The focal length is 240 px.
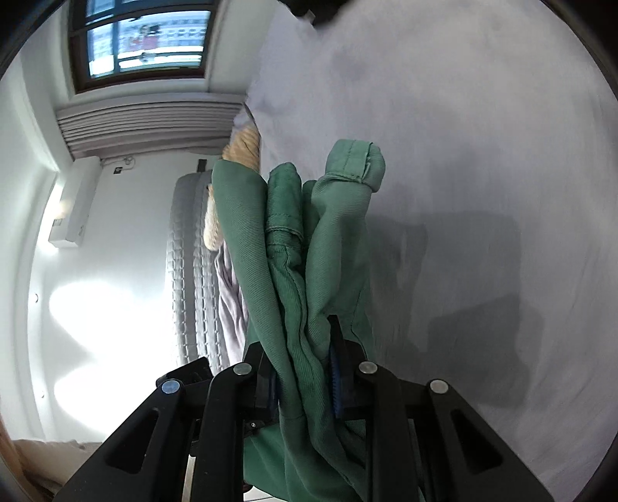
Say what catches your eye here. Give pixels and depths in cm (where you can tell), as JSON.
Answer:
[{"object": "padded grey headboard", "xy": [189, 270], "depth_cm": 141.3}, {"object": "window", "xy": [142, 34]}]

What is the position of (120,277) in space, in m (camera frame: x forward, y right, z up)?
(1.459, -1.425, -0.104)

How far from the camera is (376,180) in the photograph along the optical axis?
0.100 meters

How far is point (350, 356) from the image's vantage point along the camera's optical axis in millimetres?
81

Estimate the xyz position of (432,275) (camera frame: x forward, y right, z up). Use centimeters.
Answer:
(16.0, 9.7, -0.9)

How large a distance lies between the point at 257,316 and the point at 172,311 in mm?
1475

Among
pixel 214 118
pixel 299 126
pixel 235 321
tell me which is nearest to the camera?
pixel 299 126

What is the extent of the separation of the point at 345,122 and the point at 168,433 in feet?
1.057

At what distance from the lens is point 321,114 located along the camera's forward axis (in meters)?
0.315

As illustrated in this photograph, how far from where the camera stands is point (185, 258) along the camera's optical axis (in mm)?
1434

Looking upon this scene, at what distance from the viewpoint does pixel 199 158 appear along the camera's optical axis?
1.966m

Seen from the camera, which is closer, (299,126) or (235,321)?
(299,126)

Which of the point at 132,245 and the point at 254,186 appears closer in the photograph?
the point at 254,186

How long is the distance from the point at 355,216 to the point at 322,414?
0.274 ft

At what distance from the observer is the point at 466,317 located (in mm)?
128

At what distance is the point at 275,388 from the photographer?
0.074 meters

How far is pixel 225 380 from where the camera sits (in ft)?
0.220

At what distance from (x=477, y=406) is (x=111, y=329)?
6.726 feet
